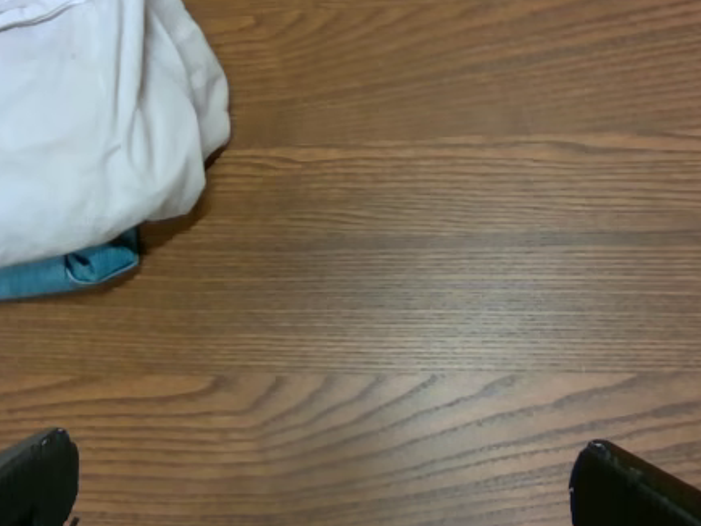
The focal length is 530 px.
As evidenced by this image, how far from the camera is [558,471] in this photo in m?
0.295

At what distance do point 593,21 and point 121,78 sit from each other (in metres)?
0.337

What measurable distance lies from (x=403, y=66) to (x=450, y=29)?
48 mm

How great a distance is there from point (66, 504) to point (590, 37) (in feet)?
1.414

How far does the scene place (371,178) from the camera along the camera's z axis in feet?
1.188

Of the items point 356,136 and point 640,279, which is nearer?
point 640,279

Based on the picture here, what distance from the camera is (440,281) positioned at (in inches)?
13.21

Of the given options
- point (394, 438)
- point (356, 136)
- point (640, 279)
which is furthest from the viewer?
point (356, 136)

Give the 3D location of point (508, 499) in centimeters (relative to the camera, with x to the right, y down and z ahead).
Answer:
(8.8, 13.2, 29.1)

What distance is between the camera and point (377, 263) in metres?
0.341

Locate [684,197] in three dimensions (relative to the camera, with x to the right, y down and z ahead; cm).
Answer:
(21.6, -4.2, 34.7)

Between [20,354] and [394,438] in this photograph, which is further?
[20,354]

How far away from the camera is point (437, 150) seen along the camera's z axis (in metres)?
0.367

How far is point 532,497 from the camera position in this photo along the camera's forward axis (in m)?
0.291

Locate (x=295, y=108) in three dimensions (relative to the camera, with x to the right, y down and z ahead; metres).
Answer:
(-0.040, -0.112, 0.384)

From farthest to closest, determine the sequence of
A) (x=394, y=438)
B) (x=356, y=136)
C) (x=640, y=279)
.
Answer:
(x=356, y=136) > (x=640, y=279) > (x=394, y=438)

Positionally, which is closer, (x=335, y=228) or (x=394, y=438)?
(x=394, y=438)

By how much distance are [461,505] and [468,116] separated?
0.831 ft

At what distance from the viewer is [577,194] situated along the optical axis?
35.1 cm

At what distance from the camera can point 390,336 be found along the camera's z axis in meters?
0.325

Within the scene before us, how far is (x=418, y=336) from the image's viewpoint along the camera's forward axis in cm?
32.4

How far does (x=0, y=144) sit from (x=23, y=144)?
1.3 centimetres

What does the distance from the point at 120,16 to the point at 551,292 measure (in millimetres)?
321
